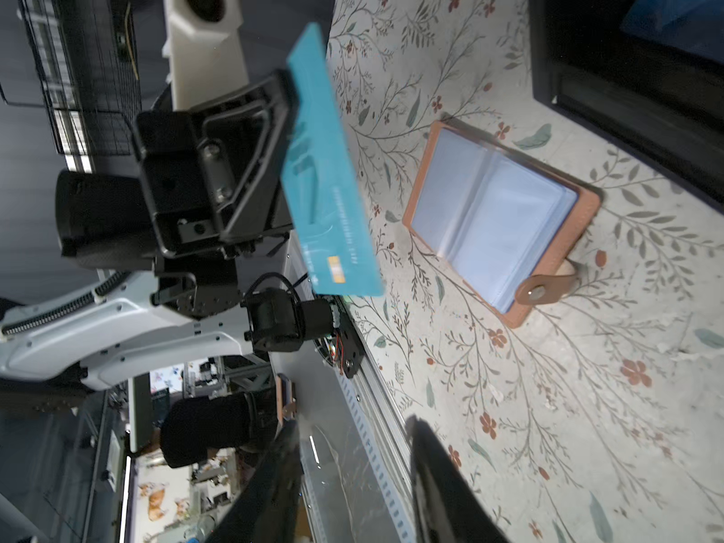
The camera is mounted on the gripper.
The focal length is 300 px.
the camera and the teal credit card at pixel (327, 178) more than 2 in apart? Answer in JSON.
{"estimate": true}
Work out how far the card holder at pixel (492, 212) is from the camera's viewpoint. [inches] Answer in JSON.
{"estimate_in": 9.4}
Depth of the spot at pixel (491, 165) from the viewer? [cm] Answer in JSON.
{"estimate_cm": 23.6}
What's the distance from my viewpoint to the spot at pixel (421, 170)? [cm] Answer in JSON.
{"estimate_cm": 30.8}
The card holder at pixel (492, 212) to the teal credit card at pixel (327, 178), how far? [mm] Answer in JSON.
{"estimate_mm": 171}
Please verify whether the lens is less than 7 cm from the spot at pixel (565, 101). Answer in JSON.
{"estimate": false}
